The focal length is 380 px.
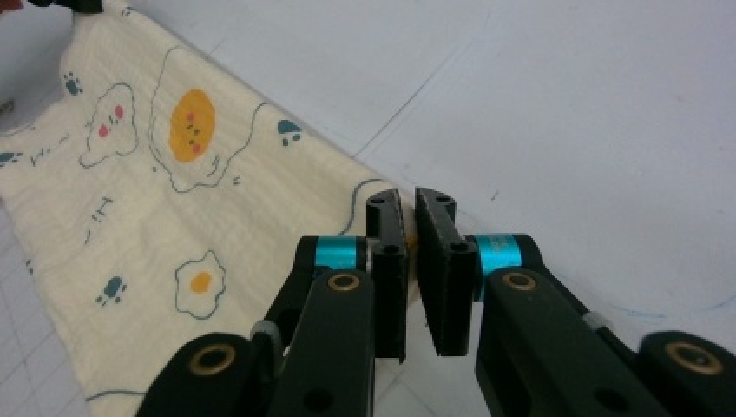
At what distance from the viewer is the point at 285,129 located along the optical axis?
0.169m

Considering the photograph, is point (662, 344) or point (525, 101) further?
point (525, 101)

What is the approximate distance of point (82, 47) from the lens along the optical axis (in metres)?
0.264

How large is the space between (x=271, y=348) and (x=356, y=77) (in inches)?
6.06

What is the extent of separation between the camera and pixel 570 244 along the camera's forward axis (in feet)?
0.406

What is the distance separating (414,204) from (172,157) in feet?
0.495

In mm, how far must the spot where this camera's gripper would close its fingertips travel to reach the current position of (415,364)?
46

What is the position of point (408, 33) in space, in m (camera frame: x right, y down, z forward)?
(0.021, -0.088, 0.191)

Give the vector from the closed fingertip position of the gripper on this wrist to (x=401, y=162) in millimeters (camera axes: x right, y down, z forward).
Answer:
(6, -26, 46)

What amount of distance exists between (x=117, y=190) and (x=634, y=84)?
0.254 m

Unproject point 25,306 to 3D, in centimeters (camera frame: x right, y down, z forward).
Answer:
(-17.5, 5.0, 19.1)

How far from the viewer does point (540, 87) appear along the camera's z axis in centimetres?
15.3

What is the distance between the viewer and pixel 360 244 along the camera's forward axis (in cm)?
8.3

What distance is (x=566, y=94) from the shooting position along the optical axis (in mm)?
148

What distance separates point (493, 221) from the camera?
5.32 inches

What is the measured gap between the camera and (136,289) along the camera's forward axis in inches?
6.98

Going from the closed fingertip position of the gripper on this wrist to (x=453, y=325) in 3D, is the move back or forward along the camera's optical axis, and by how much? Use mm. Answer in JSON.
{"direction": "back", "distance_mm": 33}

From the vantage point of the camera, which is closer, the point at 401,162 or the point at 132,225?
the point at 401,162

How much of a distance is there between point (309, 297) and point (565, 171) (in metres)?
0.111

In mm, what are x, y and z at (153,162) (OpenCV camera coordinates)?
(-119, -25, 209)

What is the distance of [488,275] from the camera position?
0.229ft

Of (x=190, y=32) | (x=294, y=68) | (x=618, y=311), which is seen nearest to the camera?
(x=618, y=311)

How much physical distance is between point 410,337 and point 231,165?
0.380ft

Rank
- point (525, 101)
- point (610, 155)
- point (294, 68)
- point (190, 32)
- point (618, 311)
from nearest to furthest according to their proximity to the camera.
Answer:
point (618, 311)
point (610, 155)
point (525, 101)
point (294, 68)
point (190, 32)

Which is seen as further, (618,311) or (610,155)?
(610,155)

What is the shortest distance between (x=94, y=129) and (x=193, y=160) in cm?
10.2

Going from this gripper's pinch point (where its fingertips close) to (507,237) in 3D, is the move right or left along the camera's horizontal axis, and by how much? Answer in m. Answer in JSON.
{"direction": "right", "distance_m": 0.021}
